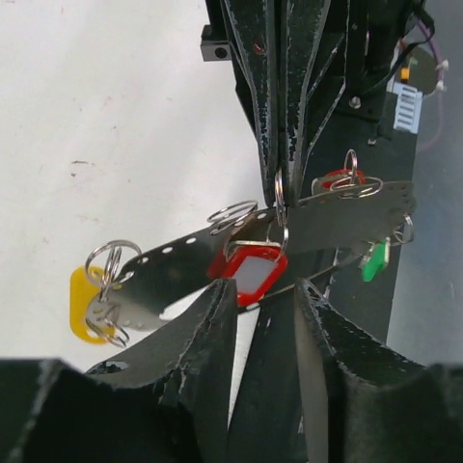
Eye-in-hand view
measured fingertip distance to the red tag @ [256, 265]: 0.012 meters
